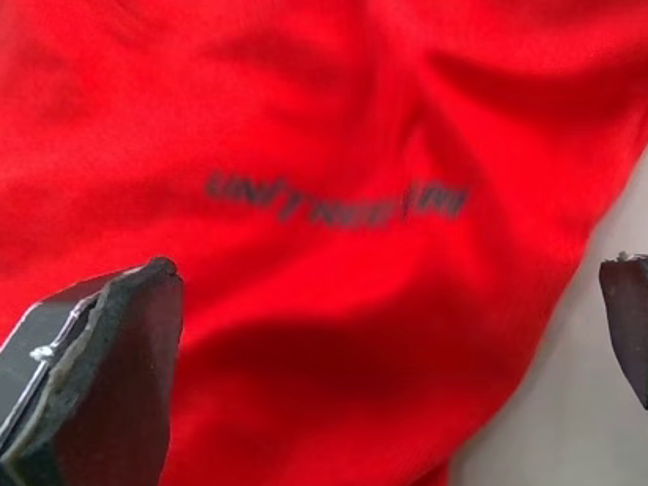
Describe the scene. A rumpled piece of bright red fabric with dark, blurry lettering fills most of the view, lying on a pale surface. Dark gripper fingers reach in from the left and right edges.
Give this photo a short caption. Gripper over red fabric with dark lettering
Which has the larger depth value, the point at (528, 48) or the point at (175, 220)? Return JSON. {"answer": "point at (175, 220)"}
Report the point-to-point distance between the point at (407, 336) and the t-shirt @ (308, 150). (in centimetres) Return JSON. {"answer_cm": 5.4}
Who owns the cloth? The photo can't show who the cloth belongs to.
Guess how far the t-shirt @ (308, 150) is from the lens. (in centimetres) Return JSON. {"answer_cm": 14.5}
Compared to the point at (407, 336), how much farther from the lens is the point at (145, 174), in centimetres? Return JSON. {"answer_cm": 3.6}
